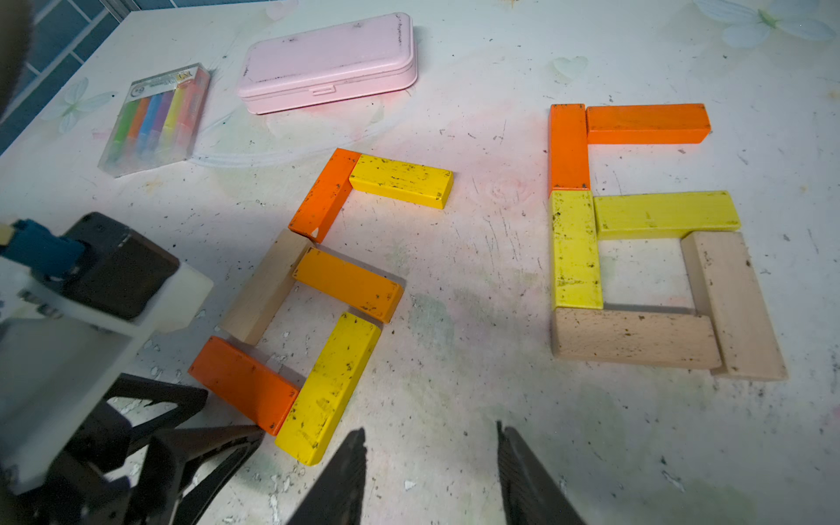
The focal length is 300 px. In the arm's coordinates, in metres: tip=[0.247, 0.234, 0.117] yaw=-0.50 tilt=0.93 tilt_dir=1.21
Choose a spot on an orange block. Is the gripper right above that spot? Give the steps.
Orange block: at (237, 378)
Spot straight below the gripper: (455, 434)
Offset right in the image ≈ -0.155 m
Offset up in the image ≈ 0.031 m
Image right, in the arm's axes = (cos(yaw), sin(yaw)) = (cos(-0.50), sin(-0.50)) = (0.878, -0.479)
Image up, in the arm's axes = (-sin(yaw), cos(yaw)) = (0.479, 0.878)
Move = offset right * image right + offset up * image up = -0.155 * (0.878, -0.479) + 0.031 * (0.479, 0.878) = (-0.121, 0.101) m
New position = tip + move = (0.247, 0.234) + (-0.121, 0.101) = (0.126, 0.335) m
Length of the move = sqrt((-0.121)^2 + 0.101^2) = 0.158 m
Lined up (within 0.02 m)? 0.158 >= 0.02, so no
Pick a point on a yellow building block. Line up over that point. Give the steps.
Yellow building block: at (304, 434)
Spot straight below the gripper: (455, 434)
Offset right in the image ≈ -0.096 m
Offset up in the image ≈ -0.002 m
Image right, in the arm's axes = (cos(yaw), sin(yaw)) = (cos(-0.50), sin(-0.50)) = (0.878, -0.479)
Image up, in the arm's axes = (-sin(yaw), cos(yaw)) = (0.479, 0.878)
Move = offset right * image right + offset up * image up = -0.096 * (0.878, -0.479) + (-0.002) * (0.479, 0.878) = (-0.085, 0.044) m
New position = tip + move = (0.247, 0.234) + (-0.085, 0.044) = (0.162, 0.278) m
Length of the move = sqrt((-0.085)^2 + 0.044^2) = 0.096 m
Lined up before the move (within 0.02 m)? 0.096 >= 0.02, so no
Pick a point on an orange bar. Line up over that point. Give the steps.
Orange bar: at (678, 123)
Spot straight below the gripper: (455, 434)
Offset right in the image ≈ 0.190 m
Offset up in the image ≈ 0.213 m
Image right, in the arm's axes = (cos(yaw), sin(yaw)) = (cos(-0.50), sin(-0.50)) = (0.878, -0.479)
Image up, in the arm's axes = (-sin(yaw), cos(yaw)) = (0.479, 0.878)
Move = offset right * image right + offset up * image up = 0.190 * (0.878, -0.479) + 0.213 * (0.479, 0.878) = (0.269, 0.096) m
New position = tip + move = (0.247, 0.234) + (0.269, 0.096) = (0.516, 0.330) m
Length of the move = sqrt(0.269^2 + 0.096^2) = 0.286 m
Lined up before the move (within 0.02 m)? 0.286 >= 0.02, so no
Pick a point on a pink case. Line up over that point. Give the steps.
Pink case: at (357, 59)
Spot straight below the gripper: (455, 434)
Offset right in the image ≈ -0.088 m
Offset up in the image ≈ 0.326 m
Image right, in the arm's axes = (cos(yaw), sin(yaw)) = (cos(-0.50), sin(-0.50)) = (0.878, -0.479)
Image up, in the arm's axes = (-sin(yaw), cos(yaw)) = (0.479, 0.878)
Move = offset right * image right + offset up * image up = -0.088 * (0.878, -0.479) + 0.326 * (0.479, 0.878) = (0.079, 0.328) m
New position = tip + move = (0.247, 0.234) + (0.079, 0.328) = (0.326, 0.562) m
Length of the move = sqrt(0.079^2 + 0.328^2) = 0.337 m
Lined up before the move (within 0.02 m)? 0.337 >= 0.02, so no
